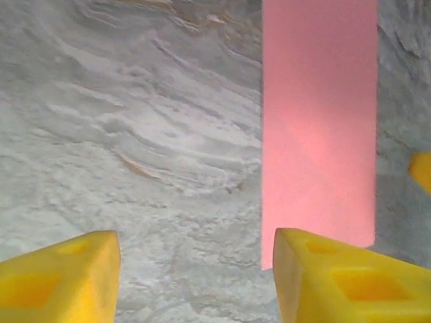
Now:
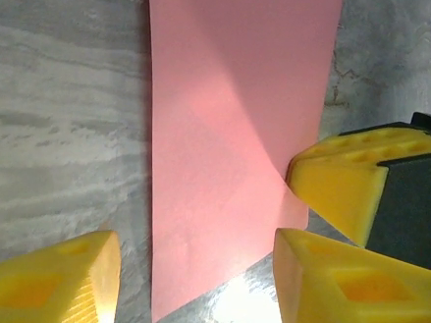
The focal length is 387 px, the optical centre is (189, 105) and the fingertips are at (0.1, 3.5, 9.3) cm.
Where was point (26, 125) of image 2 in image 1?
[213, 116]
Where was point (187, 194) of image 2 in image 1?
[284, 182]
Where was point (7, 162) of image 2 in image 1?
[205, 132]
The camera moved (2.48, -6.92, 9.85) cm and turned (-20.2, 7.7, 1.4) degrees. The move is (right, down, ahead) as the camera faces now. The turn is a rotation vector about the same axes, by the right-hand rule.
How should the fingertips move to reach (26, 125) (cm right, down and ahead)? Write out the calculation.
Match in image 1: (213, 116)
Lens distortion: small
Without the rotation = (213, 116) rotated by (20.2, -7.7, -1.4) degrees = (159, -25)
Shift in y = -25 - 125 = -150 px
Pixels from centre = -25 - 105 = -130 px
Depth = (focal length · move down - pixels from centre · move ahead) / shift = (387 · (-6.92) - (-130) · 9.85) / (-150) = (-2678.04 - (-1280.5)) / (-150) = -1397.54 / (-150) = 9.3 cm
Right of the camera = (x - centre x) · depth / focal length = (26 - 189) · 9.3 / 387 = -3.9 cm
Down from the camera = (y - centre y) · depth / focal length = (125 - 105) · 9.3 / 387 = 0.5 cm
Offset = (right, down, depth) - fingertips = (-3.9, 0.5, 9.3) - (0.1, 3.5, 9.3) = (-4.0, -3.0, 0.0) cm
If I closed now, would that point be between the fingertips? no
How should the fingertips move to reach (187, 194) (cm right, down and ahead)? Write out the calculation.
Match in image 1: (284, 182)
Lens distortion: small
Without the rotation = (284, 182) rotated by (20.2, -7.7, -1.4) degrees = (230, 42)
Shift in y = 42 - 194 = -152 px
Pixels from centre = 42 - 105 = -63 px
Depth = (focal length · move down - pixels from centre · move ahead) / shift = (387 · (-6.92) - (-63) · 9.85) / (-152) = (-2678.04 - (-620.55)) / (-152) = -2057.49 / (-152) = 13.5 cm
Right of the camera = (x - centre x) · depth / focal length = (187 - 189) · 13.5 / 387 = -0.1 cm
Down from the camera = (y - centre y) · depth / focal length = (194 - 105) · 13.5 / 387 = 3.1 cm
Offset = (right, down, depth) - fingertips = (-0.1, 3.1, 13.5) - (0.1, 3.5, 9.3) = (-0.2, -0.4, 4.2) cm
If I closed now, would that point be between the fingertips? no
